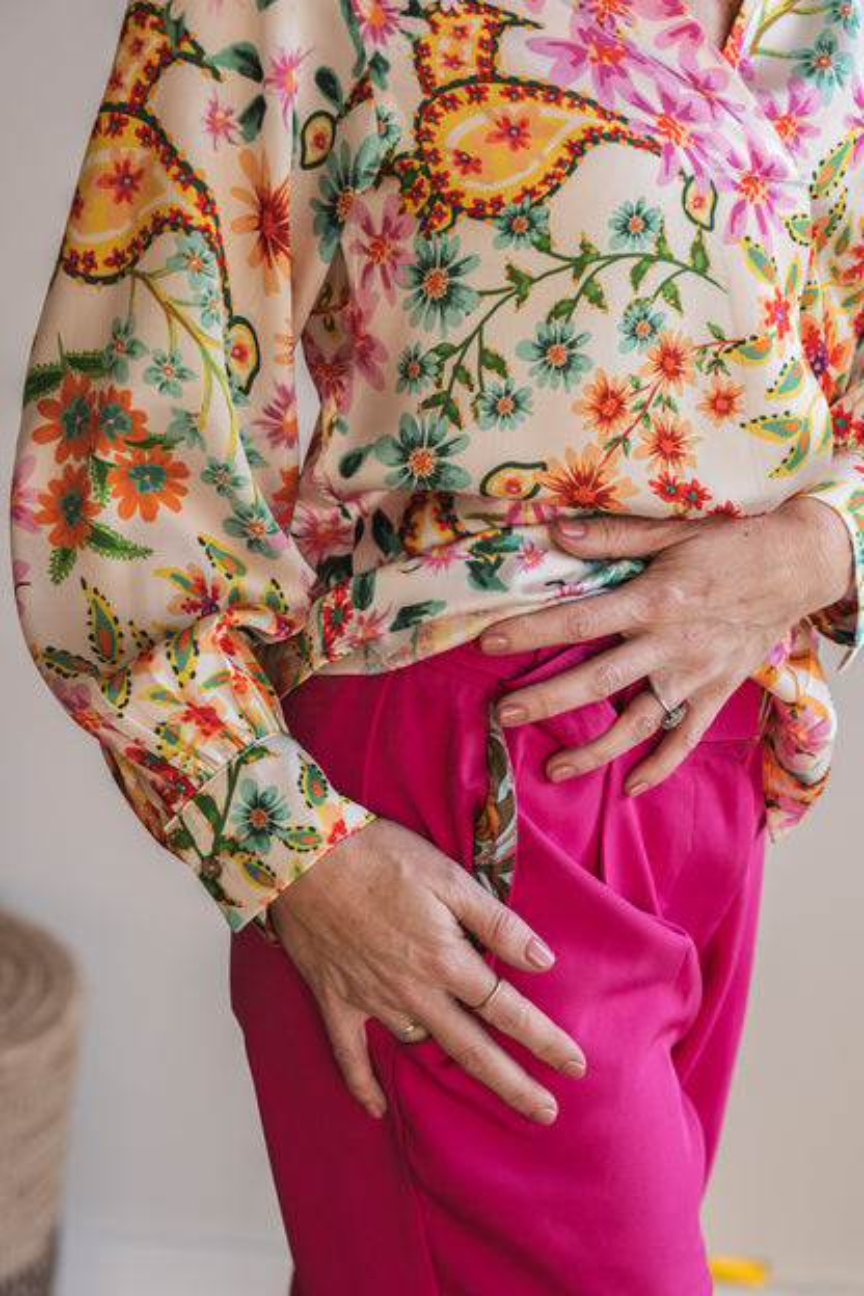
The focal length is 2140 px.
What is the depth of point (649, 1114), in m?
1.136
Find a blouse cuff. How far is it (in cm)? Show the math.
Pixel: (260, 827)
Edges: (202, 881), (320, 769)
Apparent size = sqrt((320 - 202)**2 + (881 - 769)**2) = 163 px
Physical size ~ 8.5 cm
Distance from the camera = focal length * physical size / apparent size = 2140 * 8.5 / 163 = 111.6 cm
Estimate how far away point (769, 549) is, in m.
1.188
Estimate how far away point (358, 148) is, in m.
1.109
